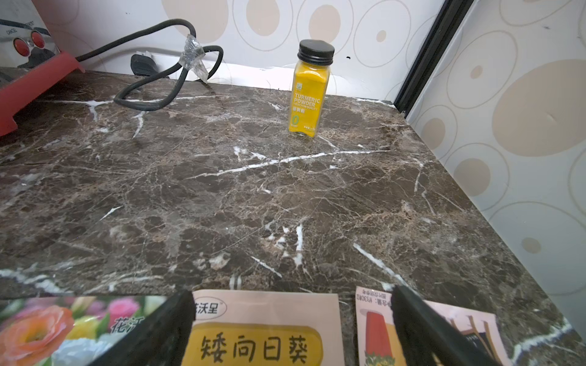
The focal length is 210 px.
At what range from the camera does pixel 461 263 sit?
20.2cm

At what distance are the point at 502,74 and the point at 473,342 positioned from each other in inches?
13.33

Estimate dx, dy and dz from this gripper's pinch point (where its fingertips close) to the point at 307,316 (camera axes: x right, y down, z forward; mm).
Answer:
(11, 39, 51)

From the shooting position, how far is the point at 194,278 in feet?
0.53

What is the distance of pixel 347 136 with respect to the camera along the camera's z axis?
320mm

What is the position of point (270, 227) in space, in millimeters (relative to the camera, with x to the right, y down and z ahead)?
(-20, 42, 197)

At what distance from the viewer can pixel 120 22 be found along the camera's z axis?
0.34 m

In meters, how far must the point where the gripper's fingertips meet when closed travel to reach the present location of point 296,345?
0.07

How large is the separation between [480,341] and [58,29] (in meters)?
0.66

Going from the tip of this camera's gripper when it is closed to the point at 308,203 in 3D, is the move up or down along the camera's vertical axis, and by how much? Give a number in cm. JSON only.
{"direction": "up", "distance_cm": 2.8}

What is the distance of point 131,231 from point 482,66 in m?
0.51

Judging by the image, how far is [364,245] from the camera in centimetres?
20.0

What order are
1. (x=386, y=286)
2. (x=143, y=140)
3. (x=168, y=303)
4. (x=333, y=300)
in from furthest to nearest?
1. (x=143, y=140)
2. (x=386, y=286)
3. (x=333, y=300)
4. (x=168, y=303)

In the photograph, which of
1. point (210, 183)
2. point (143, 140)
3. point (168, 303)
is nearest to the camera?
point (168, 303)

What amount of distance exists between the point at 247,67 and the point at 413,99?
0.36 metres

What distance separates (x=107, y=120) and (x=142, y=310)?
0.787 feet

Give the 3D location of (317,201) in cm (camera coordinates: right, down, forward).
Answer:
(2.9, 2.1, 22.7)

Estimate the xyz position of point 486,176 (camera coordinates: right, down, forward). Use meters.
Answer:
(0.297, -0.007, 0.312)

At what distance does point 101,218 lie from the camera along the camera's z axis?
0.18 meters

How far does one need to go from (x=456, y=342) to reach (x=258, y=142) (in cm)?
25.5

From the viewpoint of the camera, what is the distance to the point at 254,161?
0.835ft

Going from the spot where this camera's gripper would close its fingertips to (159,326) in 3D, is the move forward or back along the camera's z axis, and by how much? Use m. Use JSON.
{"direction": "back", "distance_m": 0.023}

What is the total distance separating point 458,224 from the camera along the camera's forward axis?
0.23 meters

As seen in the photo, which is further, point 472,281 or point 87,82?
point 87,82

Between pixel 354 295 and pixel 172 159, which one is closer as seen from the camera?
pixel 354 295

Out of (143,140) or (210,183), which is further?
(143,140)

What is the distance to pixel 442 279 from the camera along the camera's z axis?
18.9 cm
